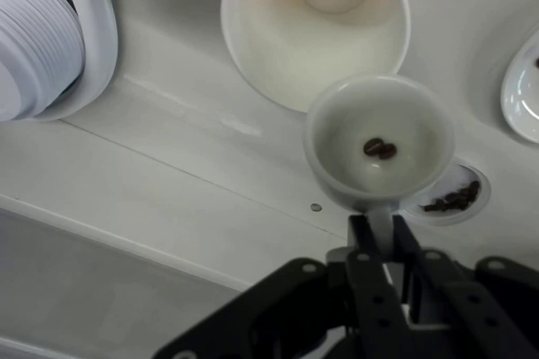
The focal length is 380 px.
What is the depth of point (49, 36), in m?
0.262
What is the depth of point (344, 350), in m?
0.089
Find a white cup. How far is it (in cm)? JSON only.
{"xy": [372, 106], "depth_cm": 18.3}
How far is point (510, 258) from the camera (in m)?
0.462
